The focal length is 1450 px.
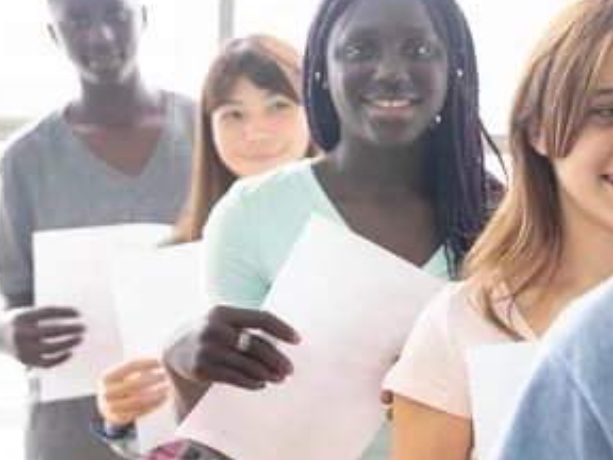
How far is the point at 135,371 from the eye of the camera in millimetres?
2110

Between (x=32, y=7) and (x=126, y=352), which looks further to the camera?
(x=32, y=7)

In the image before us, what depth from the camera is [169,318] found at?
2073 mm

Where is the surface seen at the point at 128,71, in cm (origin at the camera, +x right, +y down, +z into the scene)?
(-31, -28, 258)

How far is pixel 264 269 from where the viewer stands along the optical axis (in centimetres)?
154

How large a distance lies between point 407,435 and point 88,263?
1.25 meters

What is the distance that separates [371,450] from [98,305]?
3.29ft

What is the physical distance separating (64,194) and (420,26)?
1230mm

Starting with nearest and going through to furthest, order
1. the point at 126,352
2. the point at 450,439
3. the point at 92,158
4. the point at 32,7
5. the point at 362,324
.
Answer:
the point at 450,439 < the point at 362,324 < the point at 126,352 < the point at 92,158 < the point at 32,7

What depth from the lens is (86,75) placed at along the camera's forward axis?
8.46 feet

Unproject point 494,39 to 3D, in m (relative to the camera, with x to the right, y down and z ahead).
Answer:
(0.46, -0.47, 3.52)

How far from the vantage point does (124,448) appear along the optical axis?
2.23 metres

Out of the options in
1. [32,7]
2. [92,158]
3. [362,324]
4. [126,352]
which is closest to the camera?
[362,324]

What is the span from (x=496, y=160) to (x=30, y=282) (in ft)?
3.74

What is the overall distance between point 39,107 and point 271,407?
83.1 inches

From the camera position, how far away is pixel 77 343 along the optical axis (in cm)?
239

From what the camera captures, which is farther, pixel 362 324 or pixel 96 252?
pixel 96 252

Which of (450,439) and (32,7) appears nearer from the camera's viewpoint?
(450,439)

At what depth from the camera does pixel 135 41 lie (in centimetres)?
258

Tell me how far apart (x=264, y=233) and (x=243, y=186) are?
8 centimetres

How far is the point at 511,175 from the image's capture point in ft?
4.36

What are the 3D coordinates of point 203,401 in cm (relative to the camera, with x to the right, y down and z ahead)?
(-11, 18, 151)

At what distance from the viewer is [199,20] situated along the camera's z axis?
3.48 metres
